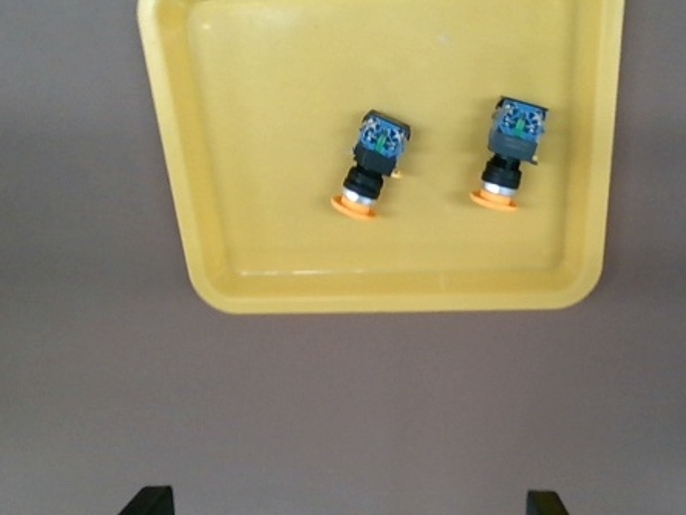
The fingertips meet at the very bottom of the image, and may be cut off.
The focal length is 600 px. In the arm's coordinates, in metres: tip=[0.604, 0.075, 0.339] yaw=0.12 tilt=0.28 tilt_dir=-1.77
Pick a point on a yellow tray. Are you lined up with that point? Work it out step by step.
Yellow tray: at (274, 50)
Where the gripper would land: (416, 200)
Offset right in the image ~ -0.107 m
Offset up in the image ~ 0.116 m
Image right, in the arm's axes = (cos(yaw), sin(yaw)) = (cos(0.12), sin(0.12)) = (0.993, 0.120)
Image up, in the arm's axes = (-sin(yaw), cos(yaw)) = (-0.120, 0.993)
Move = offset right * image right + offset up * image up = -0.107 * (0.993, 0.120) + 0.116 * (-0.120, 0.993) = (-0.120, 0.102) m
New position = tip + move = (0.604, 0.075) + (-0.120, 0.102) = (0.484, 0.177) m
Distance to move = sqrt((-0.120)**2 + 0.102**2) = 0.157 m
Lined up (within 0.02 m)? 0.157 >= 0.02, so no
